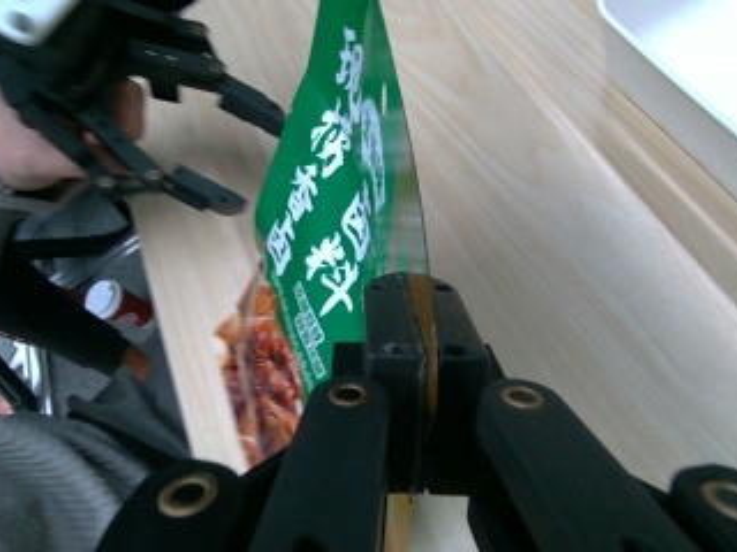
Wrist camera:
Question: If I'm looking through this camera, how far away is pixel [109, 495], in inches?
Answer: approx. 13.0 inches

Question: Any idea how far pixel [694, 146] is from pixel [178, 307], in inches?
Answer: approx. 11.7 inches

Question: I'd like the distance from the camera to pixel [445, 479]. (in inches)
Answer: approx. 3.2 inches

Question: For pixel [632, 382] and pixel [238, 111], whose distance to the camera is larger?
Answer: pixel [238, 111]

